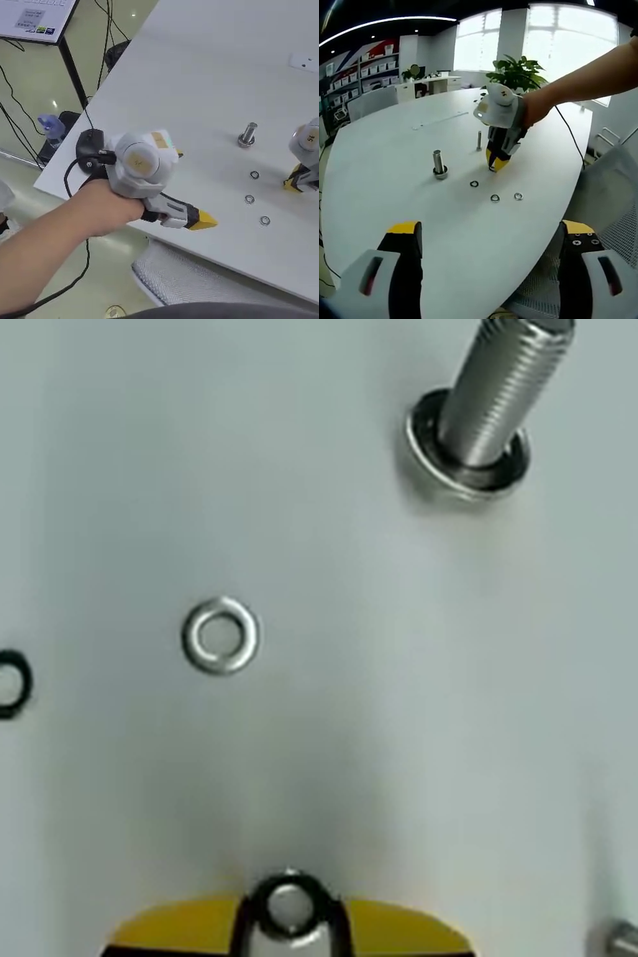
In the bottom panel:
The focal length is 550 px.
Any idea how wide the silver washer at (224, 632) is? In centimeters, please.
1.9 cm
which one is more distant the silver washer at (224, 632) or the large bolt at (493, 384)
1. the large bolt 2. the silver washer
2
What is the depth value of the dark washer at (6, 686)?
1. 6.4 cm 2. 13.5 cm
2
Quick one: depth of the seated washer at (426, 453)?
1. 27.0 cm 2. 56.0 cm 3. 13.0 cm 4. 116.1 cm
3
